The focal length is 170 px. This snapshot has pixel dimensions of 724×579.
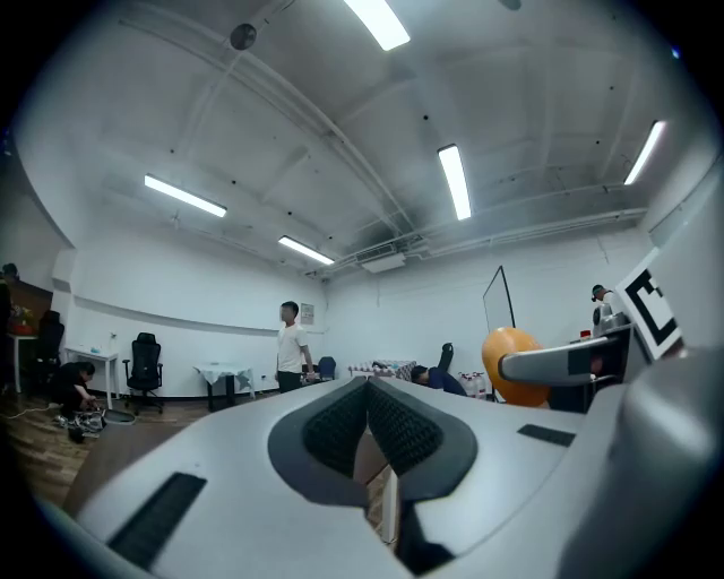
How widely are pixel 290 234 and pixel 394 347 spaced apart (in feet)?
11.470

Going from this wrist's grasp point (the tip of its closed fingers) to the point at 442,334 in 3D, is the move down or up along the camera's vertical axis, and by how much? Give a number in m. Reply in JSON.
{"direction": "down", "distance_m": 0.875}

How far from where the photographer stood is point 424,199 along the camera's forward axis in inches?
117.14

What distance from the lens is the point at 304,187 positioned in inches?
100.06

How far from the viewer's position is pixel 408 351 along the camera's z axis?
12.273 ft

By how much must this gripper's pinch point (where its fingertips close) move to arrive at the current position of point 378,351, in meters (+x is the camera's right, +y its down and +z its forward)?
(0.325, 1.462, 4.041)

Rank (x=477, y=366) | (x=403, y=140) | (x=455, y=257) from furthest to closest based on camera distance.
(x=455, y=257) > (x=477, y=366) > (x=403, y=140)

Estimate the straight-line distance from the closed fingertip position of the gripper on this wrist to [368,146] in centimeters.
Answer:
282.5

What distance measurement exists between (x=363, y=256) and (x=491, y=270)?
9.237ft

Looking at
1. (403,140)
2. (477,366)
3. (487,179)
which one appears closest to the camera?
(403,140)

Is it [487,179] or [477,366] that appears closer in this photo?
[487,179]

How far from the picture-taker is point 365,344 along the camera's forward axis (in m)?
4.372

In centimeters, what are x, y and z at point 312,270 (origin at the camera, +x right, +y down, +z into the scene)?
(-145.8, -56.0, 463.8)

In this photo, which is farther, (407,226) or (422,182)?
(407,226)

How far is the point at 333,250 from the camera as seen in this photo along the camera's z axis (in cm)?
434.3

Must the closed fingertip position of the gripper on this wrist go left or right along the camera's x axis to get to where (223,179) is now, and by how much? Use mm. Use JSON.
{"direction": "left", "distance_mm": 2283}

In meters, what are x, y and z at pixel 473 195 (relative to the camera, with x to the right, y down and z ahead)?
(2.135, -1.896, 2.793)

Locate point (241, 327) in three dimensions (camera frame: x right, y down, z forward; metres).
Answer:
(-2.764, 0.819, 3.309)

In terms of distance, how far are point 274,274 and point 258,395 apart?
9.852 ft

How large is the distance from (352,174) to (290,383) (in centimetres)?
311.0

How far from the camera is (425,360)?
3.493m

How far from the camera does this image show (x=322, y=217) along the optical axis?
330.4 cm

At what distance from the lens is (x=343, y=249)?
14.872 ft

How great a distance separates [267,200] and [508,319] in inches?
149.60

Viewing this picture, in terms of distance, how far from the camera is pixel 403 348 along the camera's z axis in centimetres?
382.6

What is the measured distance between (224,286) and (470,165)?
17.239 ft

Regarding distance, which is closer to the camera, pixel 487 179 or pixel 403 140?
pixel 403 140
